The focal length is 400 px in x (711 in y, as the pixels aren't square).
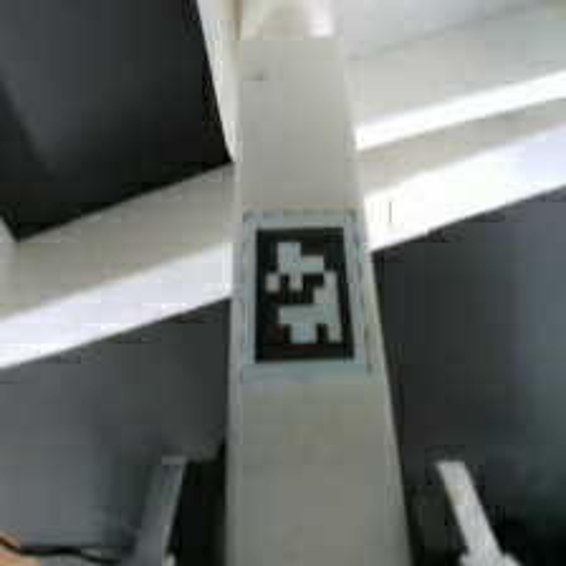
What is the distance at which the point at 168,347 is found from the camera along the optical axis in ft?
0.85

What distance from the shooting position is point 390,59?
16.6cm

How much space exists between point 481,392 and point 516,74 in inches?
7.33

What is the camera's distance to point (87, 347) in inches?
10.07

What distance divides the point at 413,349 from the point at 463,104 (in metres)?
0.14

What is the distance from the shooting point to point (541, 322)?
26.4cm

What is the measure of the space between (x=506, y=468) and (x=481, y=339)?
0.13 m

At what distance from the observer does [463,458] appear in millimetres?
347

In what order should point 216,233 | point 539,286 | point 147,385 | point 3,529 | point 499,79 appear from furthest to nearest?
point 3,529 → point 147,385 → point 539,286 → point 216,233 → point 499,79

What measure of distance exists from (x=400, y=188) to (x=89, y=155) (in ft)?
0.47

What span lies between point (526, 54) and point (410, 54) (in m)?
0.04

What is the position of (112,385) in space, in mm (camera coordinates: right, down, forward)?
(-120, 41, 276)

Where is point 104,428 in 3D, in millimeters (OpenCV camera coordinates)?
(-137, 63, 301)

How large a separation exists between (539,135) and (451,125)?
0.03 metres

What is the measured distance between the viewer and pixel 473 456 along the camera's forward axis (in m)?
0.34

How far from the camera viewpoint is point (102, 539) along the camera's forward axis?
1.291 ft

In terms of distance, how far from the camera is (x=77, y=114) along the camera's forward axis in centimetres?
18.0

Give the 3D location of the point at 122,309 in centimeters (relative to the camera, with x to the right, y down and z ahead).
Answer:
(-7.8, 0.8, 19.0)

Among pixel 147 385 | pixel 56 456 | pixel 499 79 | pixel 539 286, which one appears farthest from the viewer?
pixel 56 456

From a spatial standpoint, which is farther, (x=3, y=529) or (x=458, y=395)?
(x=3, y=529)

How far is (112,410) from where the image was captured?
29.0 cm

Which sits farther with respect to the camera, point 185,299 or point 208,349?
point 208,349

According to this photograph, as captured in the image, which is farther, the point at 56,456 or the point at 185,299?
the point at 56,456
